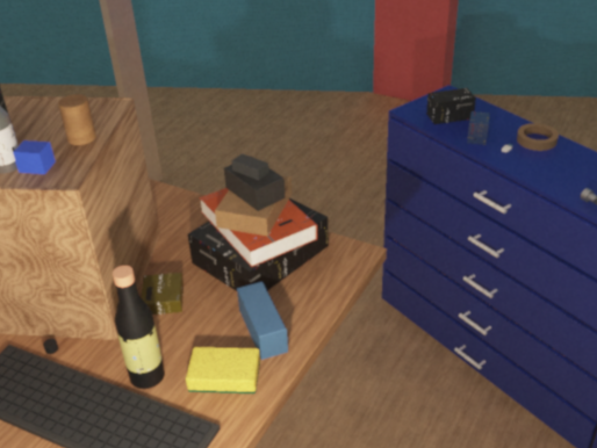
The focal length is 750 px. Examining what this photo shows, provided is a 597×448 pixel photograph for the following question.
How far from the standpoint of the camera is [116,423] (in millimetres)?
1168

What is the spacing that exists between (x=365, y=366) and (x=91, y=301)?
4.356ft

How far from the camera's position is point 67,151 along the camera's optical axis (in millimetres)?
1238

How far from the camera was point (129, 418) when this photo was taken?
1171 mm

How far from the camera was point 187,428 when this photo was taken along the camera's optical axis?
1.151 meters

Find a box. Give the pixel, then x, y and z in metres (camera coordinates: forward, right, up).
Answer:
[163,293], at (1.386, -0.252, -0.129)

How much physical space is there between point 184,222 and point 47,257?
0.421 meters

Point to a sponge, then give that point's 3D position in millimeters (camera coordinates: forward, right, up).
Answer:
[223, 370], at (1223, -123, -241)

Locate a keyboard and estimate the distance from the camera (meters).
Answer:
(92, 418), 1.174 meters

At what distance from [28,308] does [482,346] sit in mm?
1456

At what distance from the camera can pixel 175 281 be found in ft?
4.628

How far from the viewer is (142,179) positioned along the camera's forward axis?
144.6 cm

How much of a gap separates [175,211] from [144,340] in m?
0.511

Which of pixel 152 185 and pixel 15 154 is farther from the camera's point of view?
pixel 152 185

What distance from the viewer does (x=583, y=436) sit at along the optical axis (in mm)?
2092

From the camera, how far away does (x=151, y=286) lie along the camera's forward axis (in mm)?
1403

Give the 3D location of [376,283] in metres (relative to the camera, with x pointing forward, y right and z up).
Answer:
(2.752, 0.288, -0.220)

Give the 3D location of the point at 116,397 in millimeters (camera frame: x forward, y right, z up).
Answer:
(1208, -295, -282)

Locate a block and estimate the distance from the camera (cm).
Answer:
(263, 320), 127.7 cm
